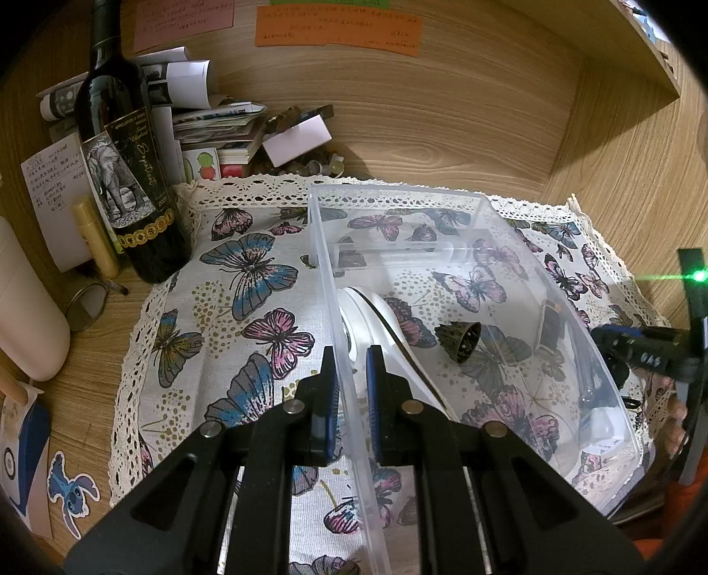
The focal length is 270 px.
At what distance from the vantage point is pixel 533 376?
16.3 centimetres

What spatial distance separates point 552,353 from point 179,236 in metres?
0.311

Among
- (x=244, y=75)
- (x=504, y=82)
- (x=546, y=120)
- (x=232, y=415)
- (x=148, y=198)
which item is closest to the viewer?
(x=232, y=415)

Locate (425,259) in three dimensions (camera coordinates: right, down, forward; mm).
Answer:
(64, -25, 240)

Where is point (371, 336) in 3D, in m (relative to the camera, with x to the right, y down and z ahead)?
(0.009, 0.027, 0.148)

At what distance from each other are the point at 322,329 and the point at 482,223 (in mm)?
162

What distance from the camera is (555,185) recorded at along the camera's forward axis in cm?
37.4

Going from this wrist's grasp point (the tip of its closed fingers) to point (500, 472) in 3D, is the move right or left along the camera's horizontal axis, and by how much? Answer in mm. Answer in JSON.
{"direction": "right", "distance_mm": 37}

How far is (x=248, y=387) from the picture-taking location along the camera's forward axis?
0.149m

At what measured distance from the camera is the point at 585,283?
0.841 feet

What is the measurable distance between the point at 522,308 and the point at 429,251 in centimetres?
9.9

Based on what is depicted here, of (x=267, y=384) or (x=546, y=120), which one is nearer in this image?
(x=267, y=384)

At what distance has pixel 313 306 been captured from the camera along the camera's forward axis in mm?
196

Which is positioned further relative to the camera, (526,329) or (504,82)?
(504,82)

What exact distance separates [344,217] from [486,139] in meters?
0.286

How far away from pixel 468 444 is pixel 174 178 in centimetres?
28.0

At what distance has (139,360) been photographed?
0.147 meters

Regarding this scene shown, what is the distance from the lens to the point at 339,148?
302 mm

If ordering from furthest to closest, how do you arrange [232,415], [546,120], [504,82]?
[546,120], [504,82], [232,415]

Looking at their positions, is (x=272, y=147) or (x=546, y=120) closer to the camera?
(x=272, y=147)

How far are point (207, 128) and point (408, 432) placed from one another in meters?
0.260

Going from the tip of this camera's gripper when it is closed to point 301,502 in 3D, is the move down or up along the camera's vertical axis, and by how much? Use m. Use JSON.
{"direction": "down", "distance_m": 0.077}

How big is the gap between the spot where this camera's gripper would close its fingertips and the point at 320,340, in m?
0.052

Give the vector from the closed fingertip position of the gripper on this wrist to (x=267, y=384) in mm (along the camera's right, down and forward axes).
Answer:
(-53, 24, 22)

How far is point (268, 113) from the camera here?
25.0 cm

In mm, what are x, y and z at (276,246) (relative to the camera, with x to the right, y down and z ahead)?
(-70, -37, 237)

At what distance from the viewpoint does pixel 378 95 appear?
0.261 metres
